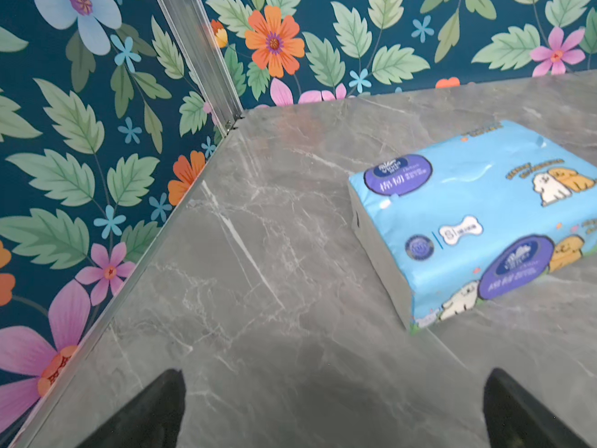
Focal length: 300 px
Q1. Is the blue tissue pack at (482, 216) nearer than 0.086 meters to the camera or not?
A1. No

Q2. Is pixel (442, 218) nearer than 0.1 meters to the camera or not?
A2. No

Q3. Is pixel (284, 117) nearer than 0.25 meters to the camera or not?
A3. No

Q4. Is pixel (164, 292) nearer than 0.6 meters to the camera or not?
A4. Yes

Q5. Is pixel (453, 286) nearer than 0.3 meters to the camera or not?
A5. Yes

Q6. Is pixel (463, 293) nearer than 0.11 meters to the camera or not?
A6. No

